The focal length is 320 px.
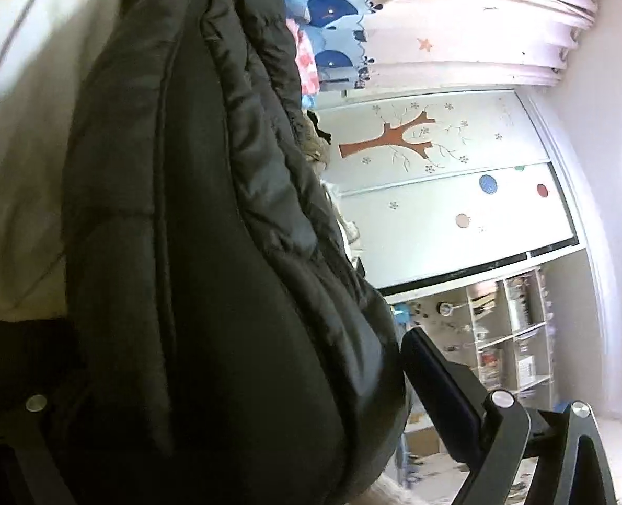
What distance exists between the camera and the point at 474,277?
168.8 centimetres

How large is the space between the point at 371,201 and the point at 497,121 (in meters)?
1.142

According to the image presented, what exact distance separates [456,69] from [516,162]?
2.404 feet

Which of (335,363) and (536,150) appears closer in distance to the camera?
(335,363)

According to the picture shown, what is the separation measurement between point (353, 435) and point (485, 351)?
7.831 feet

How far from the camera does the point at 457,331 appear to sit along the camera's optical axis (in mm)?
2037

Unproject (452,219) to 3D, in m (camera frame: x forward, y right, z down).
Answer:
(1.755, 0.838, -0.186)

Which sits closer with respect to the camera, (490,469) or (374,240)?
(490,469)

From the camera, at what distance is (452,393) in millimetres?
77

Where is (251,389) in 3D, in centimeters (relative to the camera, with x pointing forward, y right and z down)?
(6.3, -1.2, 2.9)

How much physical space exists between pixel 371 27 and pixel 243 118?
1.493 m

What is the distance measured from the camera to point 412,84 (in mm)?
1677

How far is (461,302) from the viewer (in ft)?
6.553

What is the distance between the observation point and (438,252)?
1.728 m

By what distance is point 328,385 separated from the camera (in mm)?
73

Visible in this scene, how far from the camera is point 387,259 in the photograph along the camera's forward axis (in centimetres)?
174.8

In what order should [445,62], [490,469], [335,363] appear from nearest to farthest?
[490,469]
[335,363]
[445,62]

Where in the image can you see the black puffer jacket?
(206, 218)
